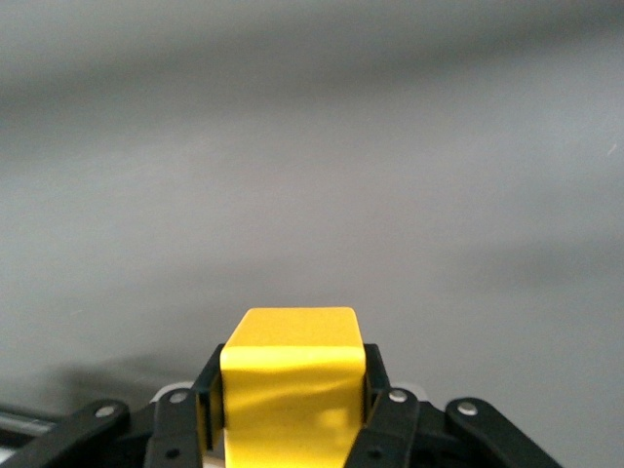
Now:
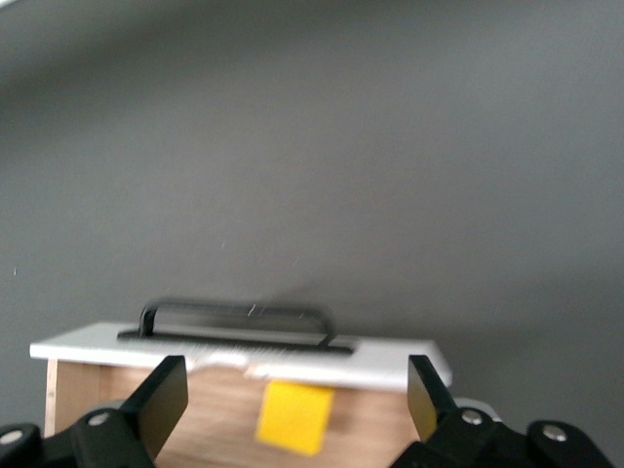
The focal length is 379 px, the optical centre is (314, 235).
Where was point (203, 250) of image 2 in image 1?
[61, 312]
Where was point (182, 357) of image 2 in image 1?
on the gripper
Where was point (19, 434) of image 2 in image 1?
on the gripper
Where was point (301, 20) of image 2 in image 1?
[154, 123]
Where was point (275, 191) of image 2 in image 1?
[124, 275]
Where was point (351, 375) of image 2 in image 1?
out of view
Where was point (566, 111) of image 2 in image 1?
[378, 252]
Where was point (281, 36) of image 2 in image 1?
[134, 134]
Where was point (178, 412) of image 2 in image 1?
on the gripper
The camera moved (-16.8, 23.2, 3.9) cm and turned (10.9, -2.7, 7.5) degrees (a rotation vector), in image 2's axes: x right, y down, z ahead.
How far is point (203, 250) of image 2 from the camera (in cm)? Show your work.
Same point in image 1: (61, 312)
Lens distortion: small
Without the rotation = (61, 312) rotated by (-10.9, 2.7, -7.5) degrees = (88, 421)
Disparity in y = 421 − 250 = 171 px
Pixels from centre = 421 − 235 = 186 px
Depth = (focal length × move down − pixels from centre × move ahead) / disparity = (379 × 23.2 − 186 × 3.9) / 171 = (8792.8 − 725.4) / 171 = 8067.4 / 171 = 47.2 cm
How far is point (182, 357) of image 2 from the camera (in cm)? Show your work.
Same point in image 1: it moves with the camera, so can't triangulate
Estimated depth ≈ 14.9 cm
